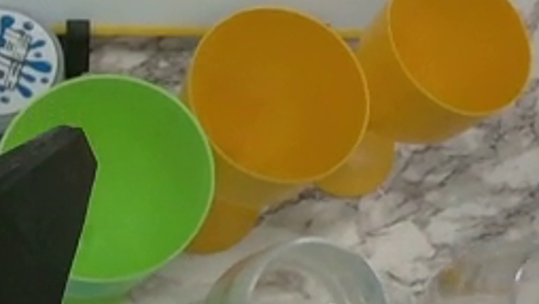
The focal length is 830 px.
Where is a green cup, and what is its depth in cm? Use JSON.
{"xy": [158, 173], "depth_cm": 37.9}
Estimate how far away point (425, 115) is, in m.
0.416
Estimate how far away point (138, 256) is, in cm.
36.9
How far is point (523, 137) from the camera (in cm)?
62.3
